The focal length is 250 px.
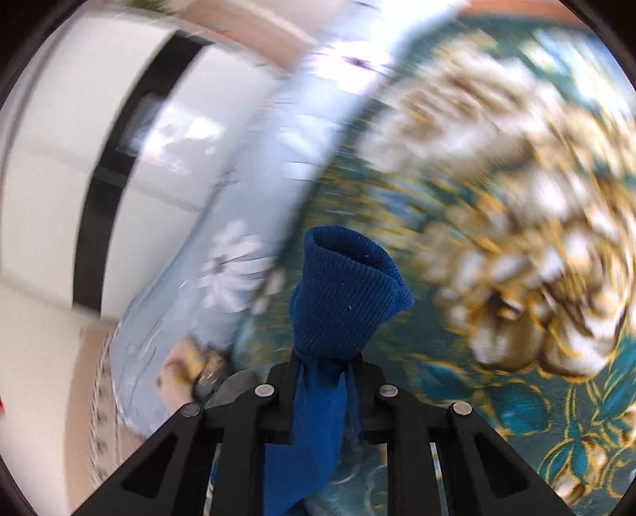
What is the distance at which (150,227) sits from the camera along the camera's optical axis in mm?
1252

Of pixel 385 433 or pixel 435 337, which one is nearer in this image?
pixel 385 433

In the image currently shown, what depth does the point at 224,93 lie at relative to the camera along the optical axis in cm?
104.8

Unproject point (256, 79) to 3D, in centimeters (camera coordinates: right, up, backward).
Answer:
(-40.7, 122.0, -107.3)

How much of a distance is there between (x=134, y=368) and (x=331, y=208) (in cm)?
95.4

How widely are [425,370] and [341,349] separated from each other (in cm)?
14.0

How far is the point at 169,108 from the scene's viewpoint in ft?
3.12

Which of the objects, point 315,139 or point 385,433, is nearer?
point 385,433

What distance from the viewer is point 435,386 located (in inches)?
7.09

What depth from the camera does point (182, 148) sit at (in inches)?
44.13

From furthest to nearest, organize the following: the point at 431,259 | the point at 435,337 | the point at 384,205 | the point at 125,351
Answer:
the point at 125,351, the point at 384,205, the point at 431,259, the point at 435,337

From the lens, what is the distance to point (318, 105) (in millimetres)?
331

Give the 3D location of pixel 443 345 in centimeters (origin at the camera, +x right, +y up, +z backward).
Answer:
(10.4, -5.7, -18.8)

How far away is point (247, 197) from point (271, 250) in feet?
0.36

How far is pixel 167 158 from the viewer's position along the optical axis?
1.10 meters

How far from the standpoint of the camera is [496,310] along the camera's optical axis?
0.16m

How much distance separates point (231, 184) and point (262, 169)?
24.9cm

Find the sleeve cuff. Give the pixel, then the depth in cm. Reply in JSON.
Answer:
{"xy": [346, 294], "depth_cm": 8.3}
